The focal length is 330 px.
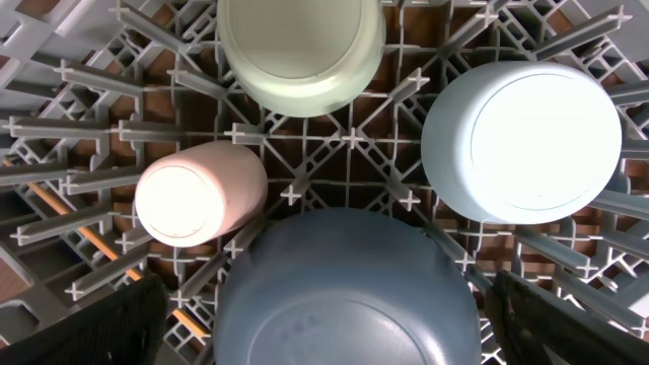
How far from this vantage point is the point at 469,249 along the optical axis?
28.7 cm

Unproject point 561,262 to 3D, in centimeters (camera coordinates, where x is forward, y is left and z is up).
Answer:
(22.1, -16.2, -5.5)

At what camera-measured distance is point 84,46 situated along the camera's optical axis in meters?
0.272

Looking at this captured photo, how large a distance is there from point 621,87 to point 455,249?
0.581ft

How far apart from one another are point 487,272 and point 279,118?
23.1cm

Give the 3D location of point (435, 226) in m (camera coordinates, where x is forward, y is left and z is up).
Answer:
(0.274, -0.095, -0.038)

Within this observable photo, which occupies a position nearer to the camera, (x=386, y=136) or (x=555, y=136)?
(x=555, y=136)

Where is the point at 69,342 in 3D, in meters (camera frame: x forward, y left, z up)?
(0.060, 0.047, -0.030)

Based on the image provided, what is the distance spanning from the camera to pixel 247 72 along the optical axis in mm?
204

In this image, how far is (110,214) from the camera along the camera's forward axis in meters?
0.302

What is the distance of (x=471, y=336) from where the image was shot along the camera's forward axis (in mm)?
209

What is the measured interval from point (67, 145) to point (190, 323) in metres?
0.202

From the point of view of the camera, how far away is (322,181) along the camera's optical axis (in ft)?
0.943

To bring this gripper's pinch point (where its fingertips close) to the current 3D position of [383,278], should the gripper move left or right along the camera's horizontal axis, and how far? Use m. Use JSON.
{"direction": "right", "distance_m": 0.038}

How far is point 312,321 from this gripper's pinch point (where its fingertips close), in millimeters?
116

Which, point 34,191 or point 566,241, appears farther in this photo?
point 34,191

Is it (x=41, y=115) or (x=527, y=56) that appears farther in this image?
(x=41, y=115)

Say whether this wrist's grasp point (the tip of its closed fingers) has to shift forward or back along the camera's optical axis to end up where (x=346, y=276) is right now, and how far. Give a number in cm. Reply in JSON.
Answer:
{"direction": "forward", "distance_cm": 10.5}

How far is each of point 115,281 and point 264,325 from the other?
0.190 m

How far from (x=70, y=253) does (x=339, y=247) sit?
26.6cm

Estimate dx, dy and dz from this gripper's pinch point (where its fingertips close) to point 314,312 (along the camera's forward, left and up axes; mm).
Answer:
(104, 4, -45)

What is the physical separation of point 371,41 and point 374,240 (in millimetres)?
124

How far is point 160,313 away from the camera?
0.306 feet

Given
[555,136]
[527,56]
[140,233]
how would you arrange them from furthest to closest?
[527,56] > [140,233] > [555,136]

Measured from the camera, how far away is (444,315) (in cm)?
19.9

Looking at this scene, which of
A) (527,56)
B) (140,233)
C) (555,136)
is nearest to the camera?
(555,136)

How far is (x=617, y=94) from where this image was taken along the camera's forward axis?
9.32 inches
